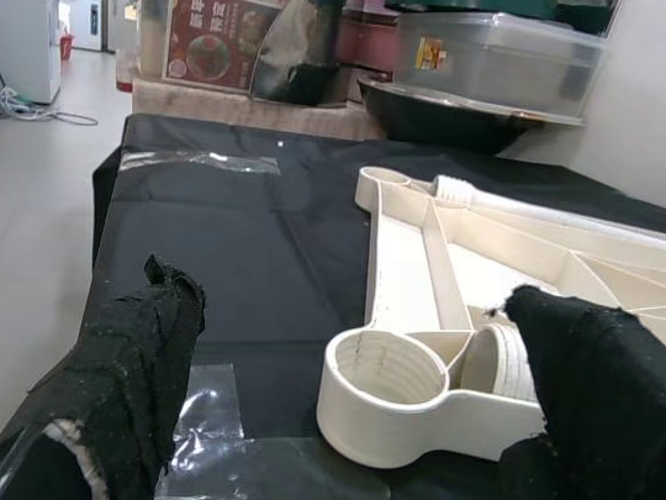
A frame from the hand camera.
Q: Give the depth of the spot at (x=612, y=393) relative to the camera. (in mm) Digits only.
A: 72
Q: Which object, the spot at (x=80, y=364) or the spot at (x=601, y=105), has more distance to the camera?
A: spot at (x=601, y=105)
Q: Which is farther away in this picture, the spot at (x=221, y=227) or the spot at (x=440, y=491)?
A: spot at (x=221, y=227)
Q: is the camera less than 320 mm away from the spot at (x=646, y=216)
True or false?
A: false
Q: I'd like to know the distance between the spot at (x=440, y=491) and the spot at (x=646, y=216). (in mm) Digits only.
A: 684
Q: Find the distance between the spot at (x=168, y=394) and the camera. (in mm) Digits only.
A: 80
